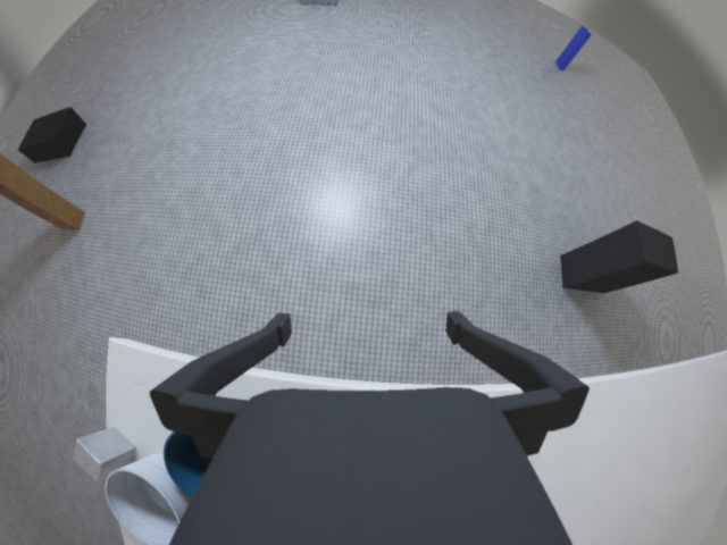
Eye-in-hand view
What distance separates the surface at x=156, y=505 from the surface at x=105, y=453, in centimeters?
7
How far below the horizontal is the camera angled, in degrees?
76
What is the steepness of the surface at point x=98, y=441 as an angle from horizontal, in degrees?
90
